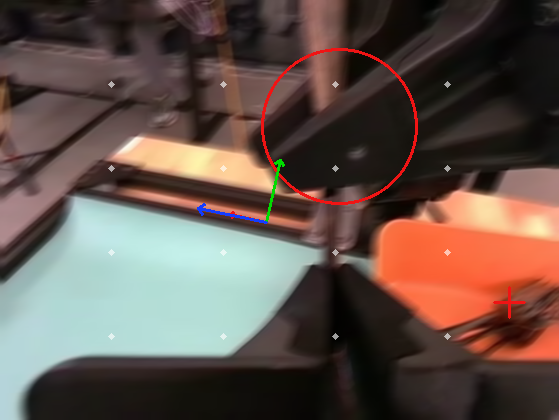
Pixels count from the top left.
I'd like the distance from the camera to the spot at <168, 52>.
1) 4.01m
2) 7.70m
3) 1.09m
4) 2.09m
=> 4
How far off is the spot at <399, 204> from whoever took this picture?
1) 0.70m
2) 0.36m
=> 2
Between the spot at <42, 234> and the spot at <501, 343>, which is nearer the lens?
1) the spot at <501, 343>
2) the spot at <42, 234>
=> 1
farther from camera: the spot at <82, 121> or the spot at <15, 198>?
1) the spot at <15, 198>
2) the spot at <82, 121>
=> 2
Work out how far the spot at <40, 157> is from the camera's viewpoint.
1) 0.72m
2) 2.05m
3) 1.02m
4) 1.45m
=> 2
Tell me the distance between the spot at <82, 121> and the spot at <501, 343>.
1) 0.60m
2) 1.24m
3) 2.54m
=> 3
